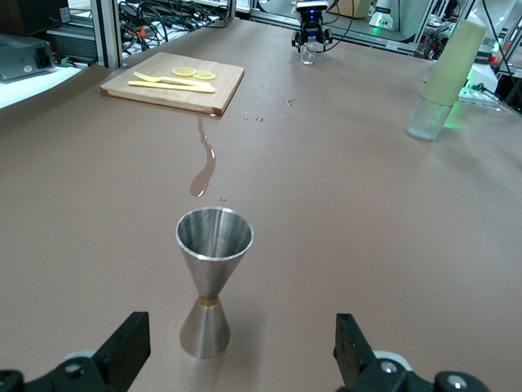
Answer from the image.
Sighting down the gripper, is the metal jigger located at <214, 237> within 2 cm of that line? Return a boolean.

false

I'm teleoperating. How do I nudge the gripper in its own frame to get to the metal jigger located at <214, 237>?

left by 2.4 cm, up by 3.1 cm, forward by 6.0 cm

